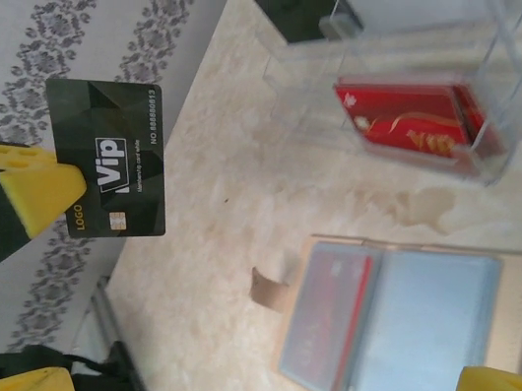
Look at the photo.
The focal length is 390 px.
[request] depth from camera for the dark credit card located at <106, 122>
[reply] The camera is 195 millimetres from the dark credit card located at <106, 122>.
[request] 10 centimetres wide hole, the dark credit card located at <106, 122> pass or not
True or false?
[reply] True.
